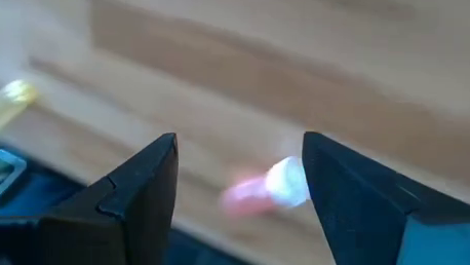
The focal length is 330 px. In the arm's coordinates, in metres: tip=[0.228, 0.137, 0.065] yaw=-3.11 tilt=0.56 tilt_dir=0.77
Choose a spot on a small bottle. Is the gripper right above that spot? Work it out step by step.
Small bottle: at (272, 191)
Where the gripper would land: (299, 40)
Gap right in the image ≈ 0.006 m, ignoring height (the point only appears left of the landing spot because of the viewpoint)
Gap up in the image ≈ -0.105 m
Image right, in the arm's axes = (cos(yaw), sin(yaw)) = (cos(-3.11), sin(-3.11)) = (-1.000, -0.032)
Image up, in the arm's axes = (-sin(yaw), cos(yaw)) = (0.032, -1.000)
Move = gap right * image right + gap up * image up = 0.006 * (-1.000, -0.032) + (-0.105) * (0.032, -1.000) = (-0.009, 0.105) m
Goal = tip + move = (0.228, 0.137) + (-0.009, 0.105) = (0.219, 0.242) m
Length of the move = sqrt((-0.009)^2 + 0.105^2) = 0.105 m
Lined up (within 0.02 m)? 0.105 >= 0.02, so no
